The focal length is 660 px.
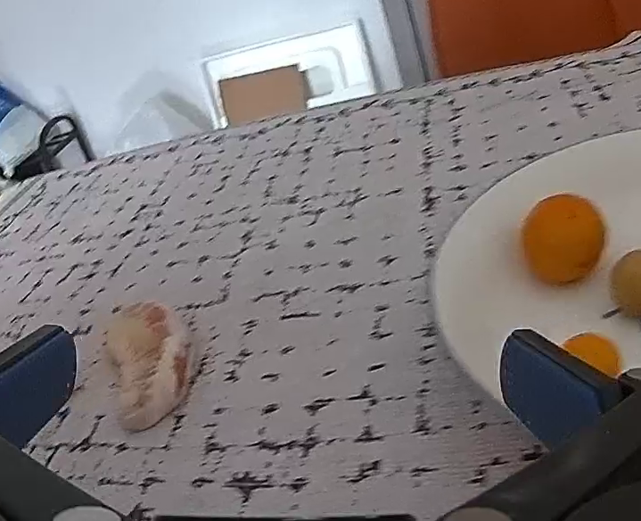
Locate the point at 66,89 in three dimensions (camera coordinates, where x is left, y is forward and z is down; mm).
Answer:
(807, 1957, -530)

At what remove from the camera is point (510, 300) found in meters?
0.28

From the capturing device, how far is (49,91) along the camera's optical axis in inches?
77.58

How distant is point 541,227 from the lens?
27.9 centimetres

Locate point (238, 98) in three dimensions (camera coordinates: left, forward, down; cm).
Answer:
(23.1, 183.2, -45.5)

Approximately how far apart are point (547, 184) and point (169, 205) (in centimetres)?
29.3

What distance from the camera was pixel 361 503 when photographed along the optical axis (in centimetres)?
22.9

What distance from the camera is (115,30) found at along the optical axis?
1.83m

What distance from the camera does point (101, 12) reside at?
1799 millimetres

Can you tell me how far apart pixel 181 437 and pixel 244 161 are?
29.1 cm

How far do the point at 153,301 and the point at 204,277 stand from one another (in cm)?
3.3

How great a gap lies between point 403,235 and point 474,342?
0.14 metres

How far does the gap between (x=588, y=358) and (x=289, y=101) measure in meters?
1.67

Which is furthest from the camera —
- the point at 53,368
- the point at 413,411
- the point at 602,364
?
the point at 413,411

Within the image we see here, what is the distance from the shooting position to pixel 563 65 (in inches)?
20.07

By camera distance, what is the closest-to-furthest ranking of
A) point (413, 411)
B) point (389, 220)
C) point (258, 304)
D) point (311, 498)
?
point (311, 498) < point (413, 411) < point (258, 304) < point (389, 220)

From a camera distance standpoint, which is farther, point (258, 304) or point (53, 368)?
point (258, 304)

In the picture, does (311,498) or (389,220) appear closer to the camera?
(311,498)

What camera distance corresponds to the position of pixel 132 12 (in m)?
1.79

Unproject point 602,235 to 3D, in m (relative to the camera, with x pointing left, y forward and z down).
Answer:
(-0.123, 0.272, -0.008)

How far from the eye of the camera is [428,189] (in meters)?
0.40

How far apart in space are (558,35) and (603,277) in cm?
54.5

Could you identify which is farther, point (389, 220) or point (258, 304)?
point (389, 220)
